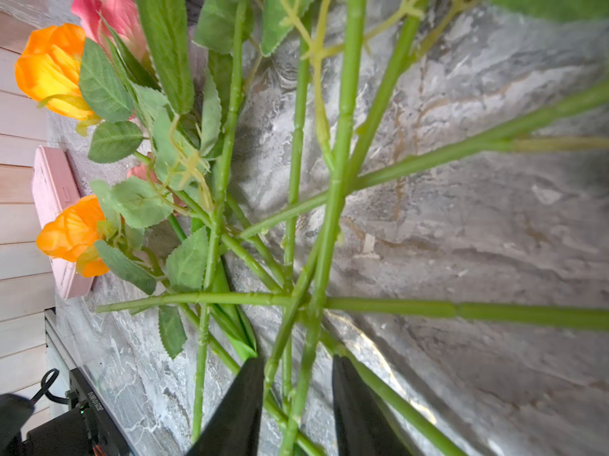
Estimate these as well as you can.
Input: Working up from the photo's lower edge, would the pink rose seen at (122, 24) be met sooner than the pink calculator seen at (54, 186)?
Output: No
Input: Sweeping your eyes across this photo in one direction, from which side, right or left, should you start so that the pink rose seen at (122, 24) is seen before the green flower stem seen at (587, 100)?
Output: Left
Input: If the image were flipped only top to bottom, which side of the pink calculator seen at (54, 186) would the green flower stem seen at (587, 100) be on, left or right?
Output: Right
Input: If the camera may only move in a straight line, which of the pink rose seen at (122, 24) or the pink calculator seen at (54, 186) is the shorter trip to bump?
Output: The pink rose
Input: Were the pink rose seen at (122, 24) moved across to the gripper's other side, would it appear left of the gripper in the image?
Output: No
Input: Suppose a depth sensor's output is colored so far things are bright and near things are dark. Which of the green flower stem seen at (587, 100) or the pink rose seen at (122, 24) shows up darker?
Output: The green flower stem
